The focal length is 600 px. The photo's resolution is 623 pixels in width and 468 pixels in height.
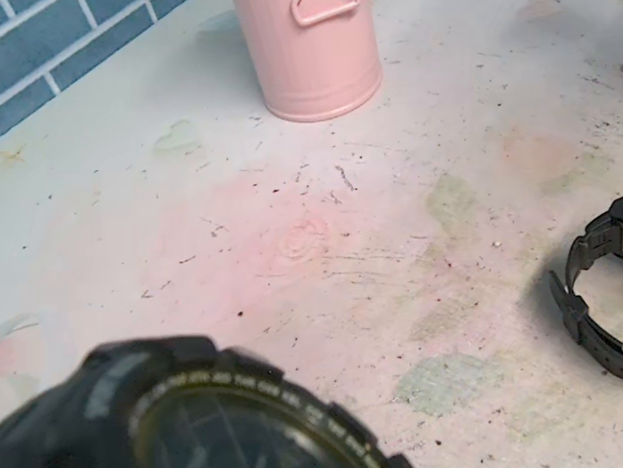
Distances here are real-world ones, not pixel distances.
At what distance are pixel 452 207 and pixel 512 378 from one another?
0.365 ft

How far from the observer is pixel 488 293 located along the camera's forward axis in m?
0.291

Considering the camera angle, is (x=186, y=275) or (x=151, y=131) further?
(x=151, y=131)

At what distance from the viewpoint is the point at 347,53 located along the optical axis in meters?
0.405

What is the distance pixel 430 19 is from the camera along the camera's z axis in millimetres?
487

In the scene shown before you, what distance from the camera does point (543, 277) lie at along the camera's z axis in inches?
11.35

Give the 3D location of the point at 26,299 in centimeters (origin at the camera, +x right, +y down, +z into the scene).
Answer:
(-16.1, 3.8, 37.6)

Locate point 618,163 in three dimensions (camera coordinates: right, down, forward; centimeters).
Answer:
(17.9, -3.7, 32.8)

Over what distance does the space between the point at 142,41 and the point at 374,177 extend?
308mm

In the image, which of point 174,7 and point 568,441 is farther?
point 174,7

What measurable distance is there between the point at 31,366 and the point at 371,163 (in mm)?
217

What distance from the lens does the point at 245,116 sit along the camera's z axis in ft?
1.485

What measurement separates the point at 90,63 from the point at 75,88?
0.067 m

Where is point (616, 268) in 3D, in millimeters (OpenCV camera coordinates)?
(153, 17, 281)

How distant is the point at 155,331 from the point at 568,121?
0.886 feet

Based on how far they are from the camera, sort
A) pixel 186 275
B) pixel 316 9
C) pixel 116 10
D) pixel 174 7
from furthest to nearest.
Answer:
pixel 174 7 > pixel 116 10 > pixel 316 9 > pixel 186 275

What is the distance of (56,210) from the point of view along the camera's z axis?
43.0 centimetres

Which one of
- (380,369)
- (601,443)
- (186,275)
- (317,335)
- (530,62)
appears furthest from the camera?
(530,62)

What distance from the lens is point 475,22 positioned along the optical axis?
0.468 m

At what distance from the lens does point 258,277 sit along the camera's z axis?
13.37 inches

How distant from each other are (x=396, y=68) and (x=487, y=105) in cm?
8.4

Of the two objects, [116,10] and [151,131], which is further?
[116,10]

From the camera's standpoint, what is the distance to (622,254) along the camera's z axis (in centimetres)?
27.1
